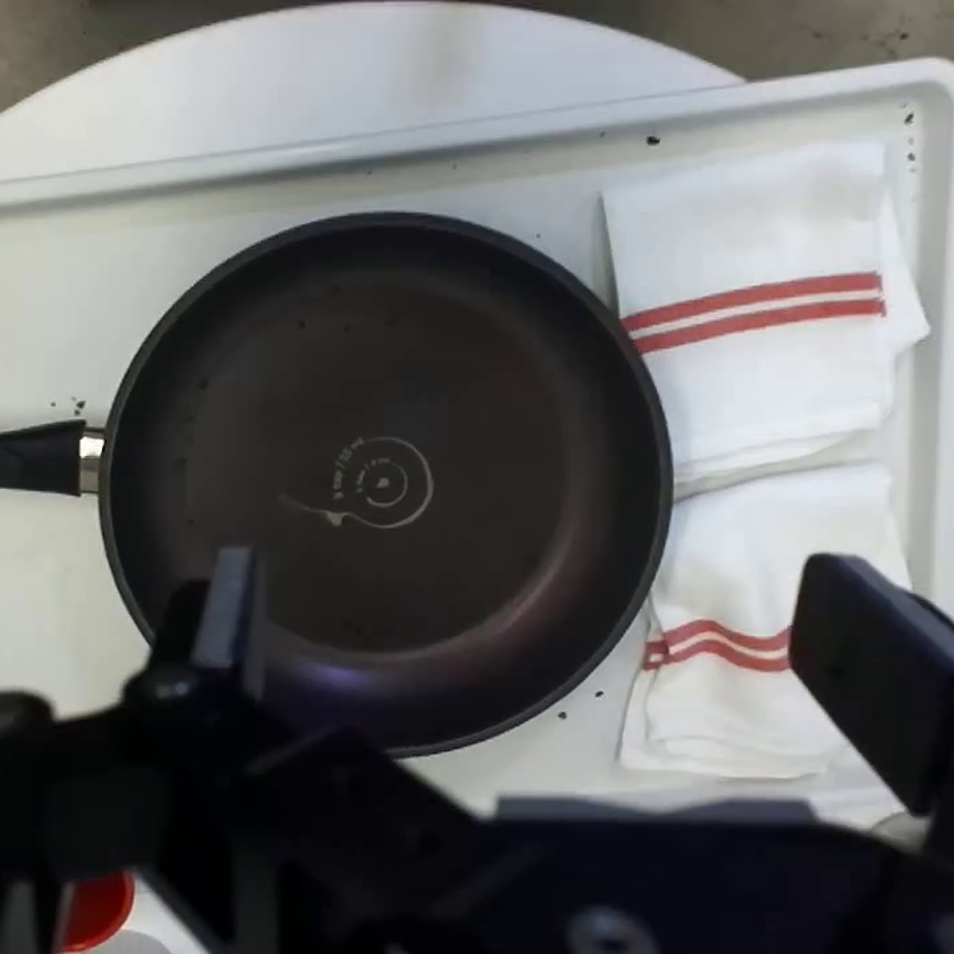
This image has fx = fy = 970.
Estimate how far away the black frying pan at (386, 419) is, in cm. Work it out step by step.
Actual size ~ 29.9 cm
Edge pixels: (153, 331), (634, 614)
Size in the image = sqrt((634 - 153)**2 + (614 - 331)**2) = 558 px
Depth = focal length * actual size / size in the image = 970 * 29.9 / 558 = 52.0 cm
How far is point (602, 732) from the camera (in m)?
0.62
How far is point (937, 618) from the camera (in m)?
0.14
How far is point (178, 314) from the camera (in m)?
0.49
